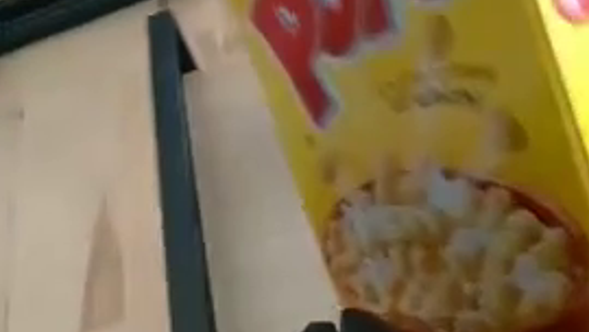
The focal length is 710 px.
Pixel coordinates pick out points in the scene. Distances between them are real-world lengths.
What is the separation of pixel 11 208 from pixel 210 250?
0.575ft

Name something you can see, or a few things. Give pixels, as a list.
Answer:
- long dark bar (182, 217)

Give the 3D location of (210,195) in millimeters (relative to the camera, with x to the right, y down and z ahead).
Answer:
(-58, 21, 480)

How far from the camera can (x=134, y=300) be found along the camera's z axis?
43.4 centimetres

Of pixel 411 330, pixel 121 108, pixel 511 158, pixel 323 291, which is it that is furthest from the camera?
pixel 121 108

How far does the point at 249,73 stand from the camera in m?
0.561

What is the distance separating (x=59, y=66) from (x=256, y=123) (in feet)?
0.747

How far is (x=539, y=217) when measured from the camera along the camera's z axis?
0.101 meters

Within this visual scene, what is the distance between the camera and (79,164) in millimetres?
537

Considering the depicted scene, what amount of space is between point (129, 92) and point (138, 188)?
11.3 cm

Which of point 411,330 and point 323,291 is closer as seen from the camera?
point 411,330

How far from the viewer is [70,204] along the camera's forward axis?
0.509 m

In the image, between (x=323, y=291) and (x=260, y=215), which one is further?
(x=260, y=215)

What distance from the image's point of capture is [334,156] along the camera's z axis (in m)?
0.140

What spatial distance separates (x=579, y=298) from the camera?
0.326 feet

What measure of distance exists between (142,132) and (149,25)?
116 mm

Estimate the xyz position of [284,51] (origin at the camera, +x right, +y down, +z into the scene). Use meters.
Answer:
(-0.002, -0.023, 0.144)

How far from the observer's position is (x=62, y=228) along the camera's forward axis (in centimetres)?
49.3
